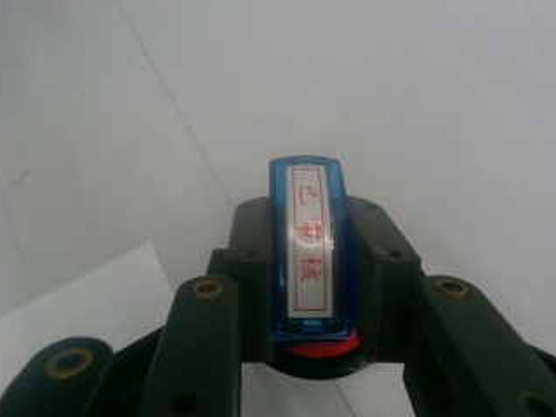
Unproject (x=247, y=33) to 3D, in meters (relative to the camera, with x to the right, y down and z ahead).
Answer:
(-0.016, -0.094, 0.202)

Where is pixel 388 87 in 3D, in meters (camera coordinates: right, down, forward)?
(0.054, -0.059, 0.185)

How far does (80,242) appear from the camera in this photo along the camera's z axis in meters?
0.164

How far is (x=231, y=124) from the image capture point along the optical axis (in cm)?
18.2

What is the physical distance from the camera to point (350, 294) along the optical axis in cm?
9.0

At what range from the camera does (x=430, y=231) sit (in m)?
0.158

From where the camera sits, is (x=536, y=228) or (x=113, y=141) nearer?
(x=536, y=228)

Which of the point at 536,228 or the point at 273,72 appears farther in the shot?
the point at 273,72

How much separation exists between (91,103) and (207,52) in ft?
0.215

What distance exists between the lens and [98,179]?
0.573 feet

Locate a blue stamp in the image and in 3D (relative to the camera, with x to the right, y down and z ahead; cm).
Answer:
(308, 249), at (0.7, 1.0, 9.2)

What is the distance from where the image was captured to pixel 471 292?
71 mm

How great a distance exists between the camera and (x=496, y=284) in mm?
149

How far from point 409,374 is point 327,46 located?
169 millimetres

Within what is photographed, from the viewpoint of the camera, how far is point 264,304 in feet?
0.253

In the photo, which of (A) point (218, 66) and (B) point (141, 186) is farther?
(A) point (218, 66)

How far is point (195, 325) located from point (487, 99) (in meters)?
0.179

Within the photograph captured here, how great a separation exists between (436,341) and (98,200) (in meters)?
0.155
